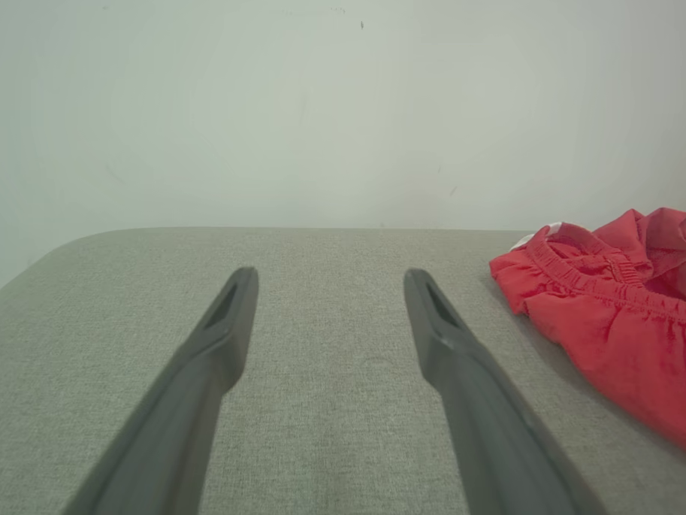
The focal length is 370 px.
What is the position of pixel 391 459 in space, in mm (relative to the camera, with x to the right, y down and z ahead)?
(27, 112, 208)

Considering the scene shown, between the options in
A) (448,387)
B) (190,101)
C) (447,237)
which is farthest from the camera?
(190,101)

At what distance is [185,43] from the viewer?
49.5cm

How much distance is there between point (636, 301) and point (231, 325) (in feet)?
0.92

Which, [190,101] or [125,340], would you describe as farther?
[190,101]

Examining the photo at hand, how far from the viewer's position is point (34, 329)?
0.929 feet

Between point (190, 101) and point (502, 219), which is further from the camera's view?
point (502, 219)

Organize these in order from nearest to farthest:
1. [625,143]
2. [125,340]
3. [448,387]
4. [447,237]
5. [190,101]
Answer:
1. [448,387]
2. [125,340]
3. [447,237]
4. [190,101]
5. [625,143]

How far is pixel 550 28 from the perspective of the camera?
0.53 metres

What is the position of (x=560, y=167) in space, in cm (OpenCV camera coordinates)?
(37.2, -15.5, 64.1)

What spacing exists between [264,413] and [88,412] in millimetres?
112

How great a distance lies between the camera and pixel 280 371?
9.88 inches

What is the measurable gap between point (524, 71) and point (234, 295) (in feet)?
2.07

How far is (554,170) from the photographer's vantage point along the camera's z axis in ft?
2.11

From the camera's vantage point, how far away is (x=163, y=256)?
388mm

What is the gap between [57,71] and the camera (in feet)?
1.62

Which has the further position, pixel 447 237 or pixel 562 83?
pixel 562 83

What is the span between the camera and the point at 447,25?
1.702ft

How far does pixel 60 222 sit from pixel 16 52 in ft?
0.90

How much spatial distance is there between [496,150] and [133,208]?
62.4 cm

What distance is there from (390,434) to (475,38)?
553mm

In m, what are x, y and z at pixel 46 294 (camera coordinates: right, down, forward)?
(-0.285, 0.036, 0.327)

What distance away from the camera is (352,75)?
0.54 metres
